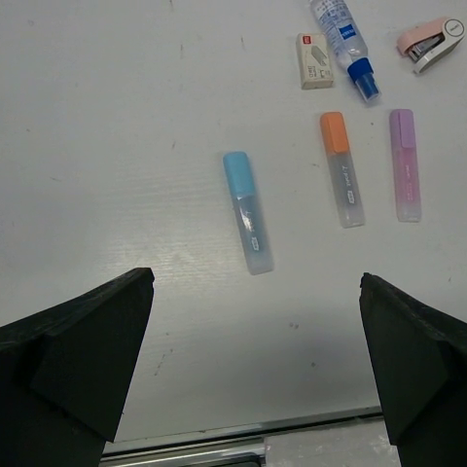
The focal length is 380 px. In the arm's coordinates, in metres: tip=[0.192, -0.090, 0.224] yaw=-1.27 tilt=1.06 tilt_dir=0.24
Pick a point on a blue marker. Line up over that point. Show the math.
Blue marker: at (240, 177)
Where the gripper would land: (239, 294)
Error right in the image: about -0.002 m
Error up in the image: about 0.108 m
Image right, in the arm's axes = (cos(yaw), sin(yaw)) = (cos(-1.27), sin(-1.27)) = (0.296, -0.955)
Image up, in the arm's axes = (-sin(yaw), cos(yaw)) = (0.955, 0.296)
Move = error right * image right + error up * image up = -0.002 * (0.296, -0.955) + 0.108 * (0.955, 0.296) = (0.103, 0.034) m
Target = tip + move = (0.192, -0.090) + (0.103, 0.034) = (0.295, -0.056) m
Distance to move = sqrt(0.103^2 + 0.034^2) = 0.108 m
Lined up before moving (within 0.02 m)? 0.108 >= 0.02, so no
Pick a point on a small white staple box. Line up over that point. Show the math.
Small white staple box: at (313, 57)
Where the gripper would land: (239, 294)
Error right in the image: about 0.069 m
Error up in the image: about 0.238 m
Image right, in the arm's axes = (cos(yaw), sin(yaw)) = (cos(-1.27), sin(-1.27)) = (0.296, -0.955)
Image up, in the arm's axes = (-sin(yaw), cos(yaw)) = (0.955, 0.296)
Move = error right * image right + error up * image up = 0.069 * (0.296, -0.955) + 0.238 * (0.955, 0.296) = (0.248, 0.005) m
Target = tip + move = (0.192, -0.090) + (0.248, 0.005) = (0.440, -0.085) m
Distance to move = sqrt(0.248^2 + 0.005^2) = 0.248 m
Lined up before moving (within 0.02 m)? 0.248 >= 0.02, so no
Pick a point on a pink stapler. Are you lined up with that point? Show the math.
Pink stapler: at (430, 41)
Where the gripper would land: (239, 294)
Error right in the image: about 0.193 m
Error up in the image: about 0.264 m
Image right, in the arm's axes = (cos(yaw), sin(yaw)) = (cos(-1.27), sin(-1.27)) = (0.296, -0.955)
Image up, in the arm's axes = (-sin(yaw), cos(yaw)) = (0.955, 0.296)
Move = error right * image right + error up * image up = 0.193 * (0.296, -0.955) + 0.264 * (0.955, 0.296) = (0.309, -0.106) m
Target = tip + move = (0.192, -0.090) + (0.309, -0.106) = (0.501, -0.196) m
Distance to move = sqrt(0.309^2 + (-0.106)^2) = 0.327 m
Lined up (within 0.02 m)? 0.327 >= 0.02, so no
